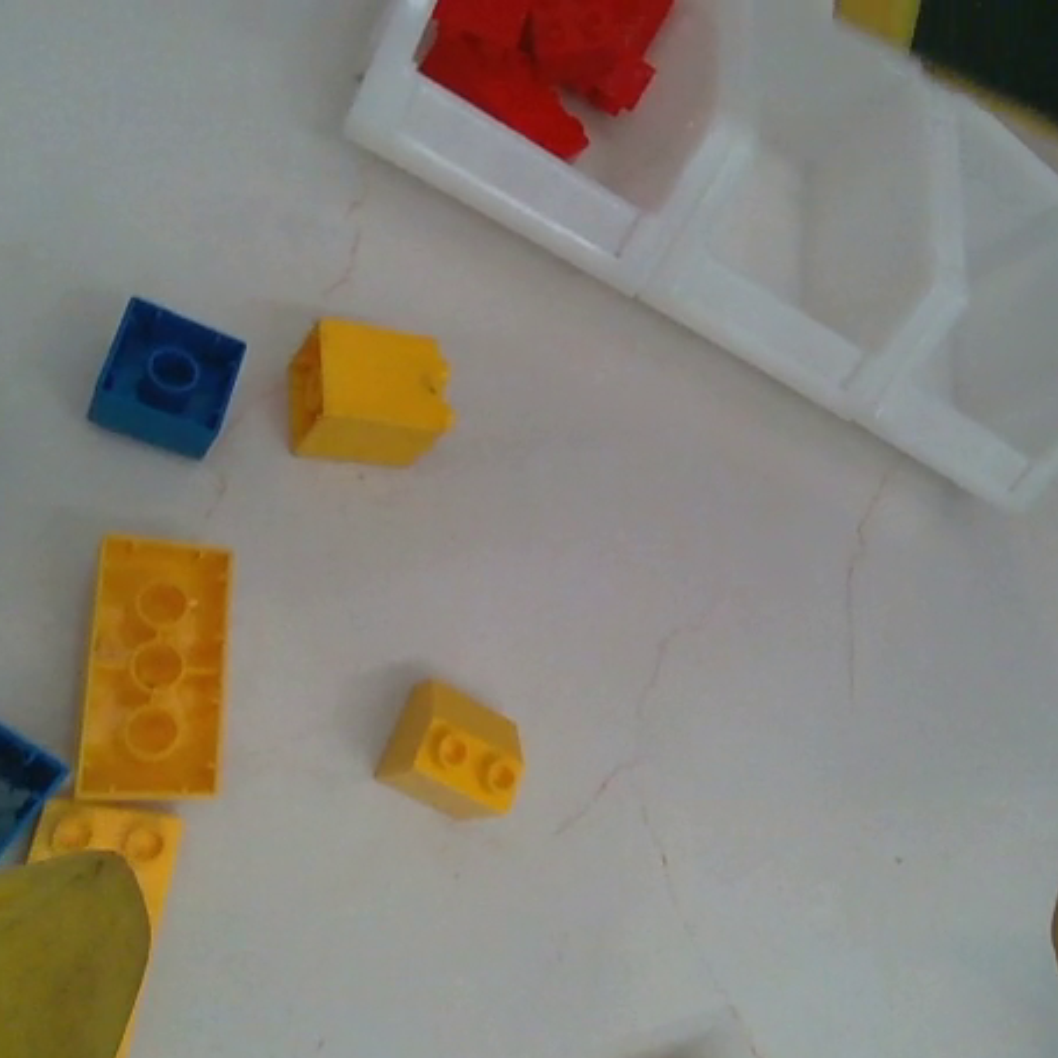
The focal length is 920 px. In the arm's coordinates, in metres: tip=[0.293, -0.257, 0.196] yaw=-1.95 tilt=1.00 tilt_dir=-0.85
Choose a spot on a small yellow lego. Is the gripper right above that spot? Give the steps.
Small yellow lego: at (452, 749)
Where the gripper would land: (195, 922)
Gap right in the image ≈ 0.055 m
Gap up in the image ≈ 0.045 m
Image right, in the arm's axes = (cos(yaw), sin(yaw)) = (cos(-1.95), sin(-1.95)) = (-0.370, -0.929)
Image up, in the arm's axes = (-sin(yaw), cos(yaw)) = (0.929, -0.370)
Move = gap right × image right + gap up × image up = 0.055 × (-0.370, -0.929) + 0.045 × (0.929, -0.370) = (0.021, -0.068) m
Target = tip + move = (0.293, -0.257) + (0.021, -0.068) = (0.314, -0.325) m
Distance to move = √(0.021² + (-0.068)²) = 0.071 m
Lined up (within 0.02 m)? 0.071 ≥ 0.02, so no
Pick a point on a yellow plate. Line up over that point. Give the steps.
Yellow plate: at (152, 661)
Where the gripper would land: (195, 922)
Gap right in the image ≈ -0.023 m
Gap up in the image ≈ 0.060 m
Image right, in the arm's axes = (cos(yaw), sin(yaw)) = (cos(-1.95), sin(-1.95)) = (-0.370, -0.929)
Image up, in the arm's axes = (-sin(yaw), cos(yaw)) = (0.929, -0.370)
Move = gap right × image right + gap up × image up = -0.023 × (-0.370, -0.929) + 0.060 × (0.929, -0.370) = (0.064, -0.001) m
Target = tip + move = (0.293, -0.257) + (0.064, -0.001) = (0.357, -0.258) m
Distance to move = √(0.064² + (-0.001)²) = 0.064 m
Already lined up (within 0.02 m)? 0.064 ≥ 0.02, so no
